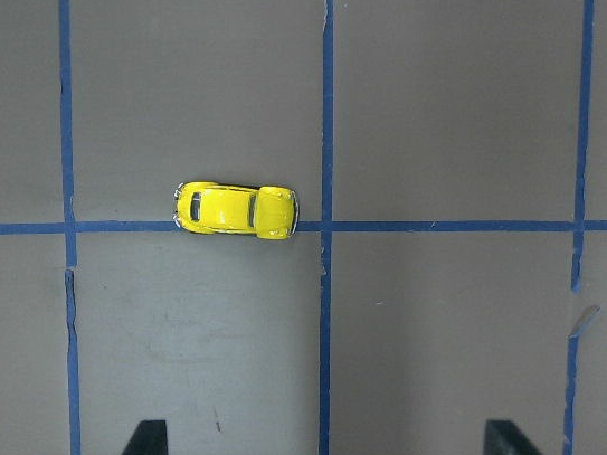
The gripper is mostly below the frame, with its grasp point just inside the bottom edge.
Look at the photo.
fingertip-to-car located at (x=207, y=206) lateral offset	Left 8cm.
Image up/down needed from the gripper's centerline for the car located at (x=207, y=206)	Up.
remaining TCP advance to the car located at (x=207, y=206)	30cm.
